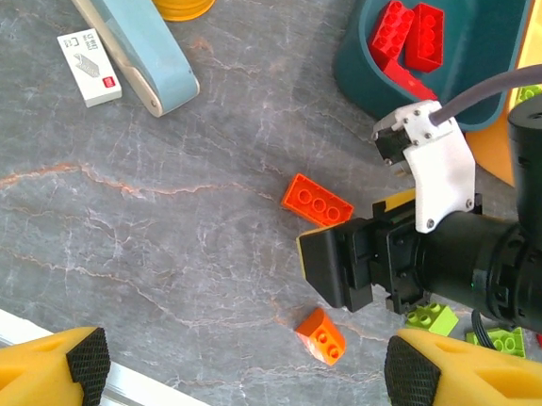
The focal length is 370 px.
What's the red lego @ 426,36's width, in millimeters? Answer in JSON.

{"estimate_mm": 39}

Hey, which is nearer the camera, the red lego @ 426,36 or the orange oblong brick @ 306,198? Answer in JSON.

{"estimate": "orange oblong brick"}

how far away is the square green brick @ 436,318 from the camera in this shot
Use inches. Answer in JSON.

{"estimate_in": 13.1}

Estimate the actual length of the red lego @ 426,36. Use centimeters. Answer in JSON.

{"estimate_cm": 6.9}

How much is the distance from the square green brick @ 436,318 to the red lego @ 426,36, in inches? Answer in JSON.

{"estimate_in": 11.3}

